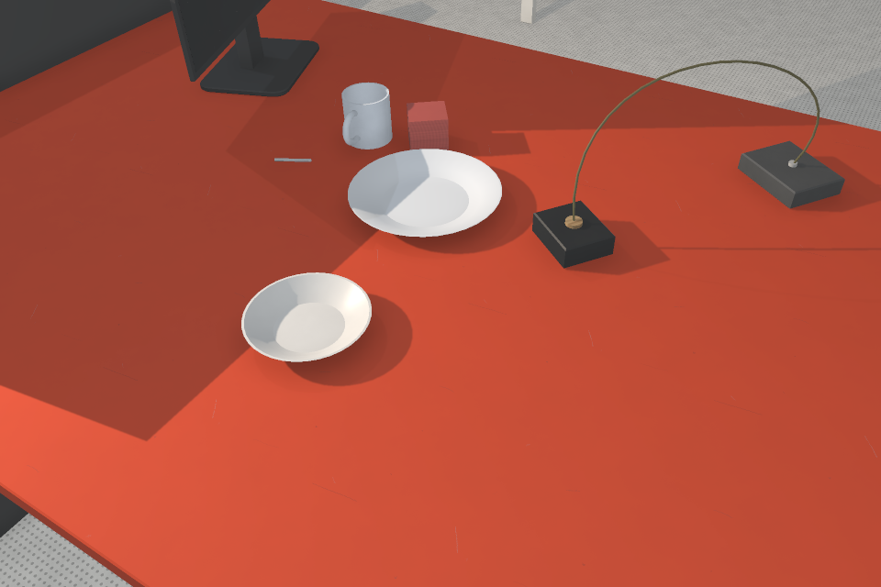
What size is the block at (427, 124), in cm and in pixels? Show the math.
Physical size ≈ 7.3 cm
Endpoints: (426, 102), (429, 148)
Apparent size = √((429 - 426)² + (148 - 102)²) = 46 px
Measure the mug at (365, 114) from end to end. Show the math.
Physical size ≈ 11.0 cm
Endpoints: (365, 82), (367, 148)
Apparent size = √((367 - 365)² + (148 - 82)²) = 66 px
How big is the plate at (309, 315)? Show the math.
Physical size ≈ 15.5 cm
Endpoints: (241, 327), (371, 306)
Apparent size = √((371 - 241)² + (327 - 306)²) = 132 px
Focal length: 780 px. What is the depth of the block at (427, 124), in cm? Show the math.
Distance = focal length × physical size / apparent size = 780 × 7.3 / 46 = 123.8 cm
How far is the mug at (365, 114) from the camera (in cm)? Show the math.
Distance = focal length × physical size / apparent size = 780 × 11.0 / 66 = 130.0 cm
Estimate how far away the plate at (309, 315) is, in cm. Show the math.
Distance = focal length × physical size / apparent size = 780 × 15.5 / 132 = 91.6 cm
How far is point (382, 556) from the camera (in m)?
0.73
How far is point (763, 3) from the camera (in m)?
3.98
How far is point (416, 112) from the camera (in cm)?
122.7
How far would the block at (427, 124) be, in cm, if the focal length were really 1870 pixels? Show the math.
Distance = focal length × physical size / apparent size = 1870 × 7.3 / 46 = 296.8 cm
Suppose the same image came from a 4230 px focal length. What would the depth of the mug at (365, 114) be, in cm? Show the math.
Distance = focal length × physical size / apparent size = 4230 × 11.0 / 66 = 705.0 cm
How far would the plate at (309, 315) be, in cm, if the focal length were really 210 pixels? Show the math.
Distance = focal length × physical size / apparent size = 210 × 15.5 / 132 = 24.7 cm
